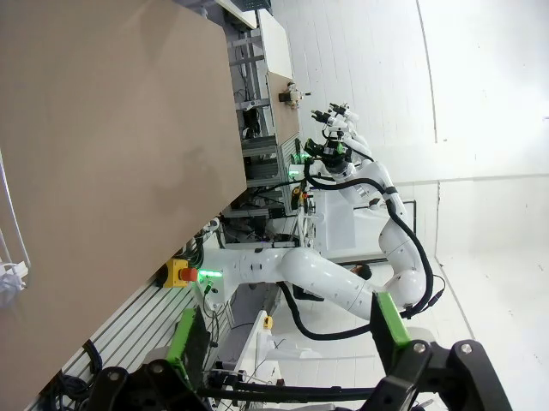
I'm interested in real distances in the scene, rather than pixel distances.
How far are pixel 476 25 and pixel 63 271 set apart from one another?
5290 mm

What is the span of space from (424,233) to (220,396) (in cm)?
450.6

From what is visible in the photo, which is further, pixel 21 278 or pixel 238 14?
pixel 238 14

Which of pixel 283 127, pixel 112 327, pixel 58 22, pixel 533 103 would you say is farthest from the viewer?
pixel 533 103

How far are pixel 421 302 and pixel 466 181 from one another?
4.11 m

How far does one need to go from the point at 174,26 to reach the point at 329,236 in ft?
8.50

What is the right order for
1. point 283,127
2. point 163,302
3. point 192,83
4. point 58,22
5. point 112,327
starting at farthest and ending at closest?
1. point 283,127
2. point 163,302
3. point 192,83
4. point 112,327
5. point 58,22

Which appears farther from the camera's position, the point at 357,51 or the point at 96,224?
the point at 357,51

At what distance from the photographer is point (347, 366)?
289.5 centimetres

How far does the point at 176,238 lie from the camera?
65.5 centimetres

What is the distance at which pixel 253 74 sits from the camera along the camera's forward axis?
4127mm

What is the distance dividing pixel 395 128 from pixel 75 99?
173.92 inches

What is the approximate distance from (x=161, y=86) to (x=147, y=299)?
20.61 inches

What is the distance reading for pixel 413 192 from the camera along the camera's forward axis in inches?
170.86

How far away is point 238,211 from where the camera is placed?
2.96 metres

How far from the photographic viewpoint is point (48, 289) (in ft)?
1.05

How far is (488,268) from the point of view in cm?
396.9

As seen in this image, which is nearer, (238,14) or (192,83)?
(192,83)

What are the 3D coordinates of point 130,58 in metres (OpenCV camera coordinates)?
(-0.286, -0.311, 0.488)

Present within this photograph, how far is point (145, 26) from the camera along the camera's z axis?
519 millimetres

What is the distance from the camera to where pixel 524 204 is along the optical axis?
385.5 centimetres

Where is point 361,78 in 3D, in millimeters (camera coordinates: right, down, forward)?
(1165, -2064, 4047)

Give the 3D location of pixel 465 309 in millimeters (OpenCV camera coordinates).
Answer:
(2372, 1136, 3392)
